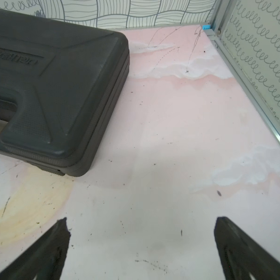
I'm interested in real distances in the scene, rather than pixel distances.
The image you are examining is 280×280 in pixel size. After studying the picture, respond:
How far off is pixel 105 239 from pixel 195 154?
13.8 centimetres

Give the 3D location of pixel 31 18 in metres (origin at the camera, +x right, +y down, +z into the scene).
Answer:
(-0.156, -0.163, 0.223)

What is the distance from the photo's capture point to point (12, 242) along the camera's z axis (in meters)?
0.156

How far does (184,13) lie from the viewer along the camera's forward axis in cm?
36.7

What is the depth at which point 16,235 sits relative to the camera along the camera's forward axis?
158mm

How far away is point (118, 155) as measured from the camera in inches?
7.92

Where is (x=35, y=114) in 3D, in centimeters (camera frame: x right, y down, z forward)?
(-9.6, -2.2, 14.5)

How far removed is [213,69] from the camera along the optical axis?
28.7cm

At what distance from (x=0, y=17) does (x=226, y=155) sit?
36.3 cm

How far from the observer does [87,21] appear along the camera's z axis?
34.1 centimetres

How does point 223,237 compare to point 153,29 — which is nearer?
point 223,237

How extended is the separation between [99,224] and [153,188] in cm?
6.7

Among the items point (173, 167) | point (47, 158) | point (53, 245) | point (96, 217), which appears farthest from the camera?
point (173, 167)

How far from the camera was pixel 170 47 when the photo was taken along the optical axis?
1.026 feet

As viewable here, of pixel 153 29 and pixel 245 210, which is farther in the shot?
pixel 153 29

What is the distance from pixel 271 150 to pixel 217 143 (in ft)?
0.242

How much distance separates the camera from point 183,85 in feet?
0.864
